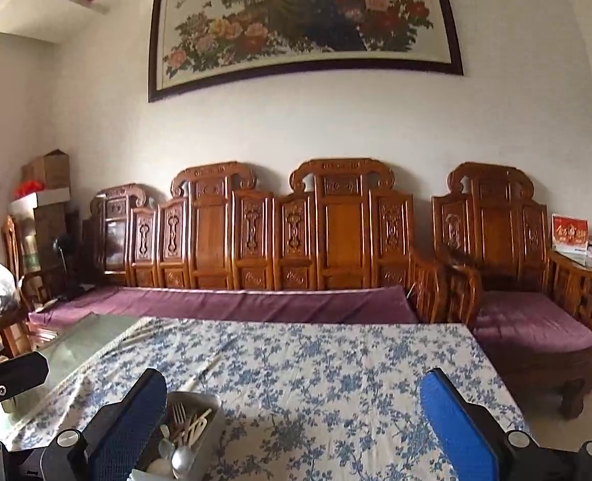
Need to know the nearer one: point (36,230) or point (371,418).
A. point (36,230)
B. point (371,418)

B

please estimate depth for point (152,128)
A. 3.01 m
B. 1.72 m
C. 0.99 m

B

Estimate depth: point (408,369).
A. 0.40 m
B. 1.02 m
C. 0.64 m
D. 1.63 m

C

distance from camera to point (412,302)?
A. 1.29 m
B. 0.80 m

A

